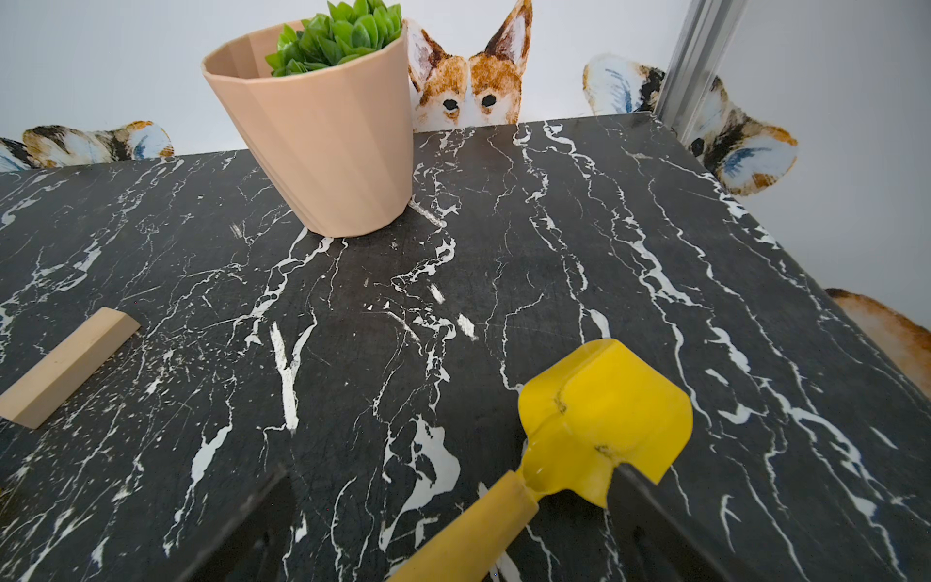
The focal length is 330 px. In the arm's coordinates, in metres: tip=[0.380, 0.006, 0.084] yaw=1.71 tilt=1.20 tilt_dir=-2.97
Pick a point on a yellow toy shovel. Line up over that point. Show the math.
Yellow toy shovel: at (604, 403)
Where the gripper would land: (462, 516)
Error right in the image ≈ 0.067 m
Error up in the image ≈ 0.042 m
Image right, in the arm's axes = (cos(yaw), sin(yaw)) = (cos(1.71), sin(1.71)) = (-0.139, 0.990)
Image up, in the arm's axes = (-sin(yaw), cos(yaw)) = (-0.990, -0.139)
Move = error right * image right + error up * image up = 0.067 * (-0.139, 0.990) + 0.042 * (-0.990, -0.139) = (-0.051, 0.060) m
Goal = tip + move = (0.380, 0.006) + (-0.051, 0.060) = (0.329, 0.066) m
Distance to move = sqrt((-0.051)^2 + 0.060^2) = 0.079 m
Lined up to begin with (within 0.02 m)? 0.079 >= 0.02, so no
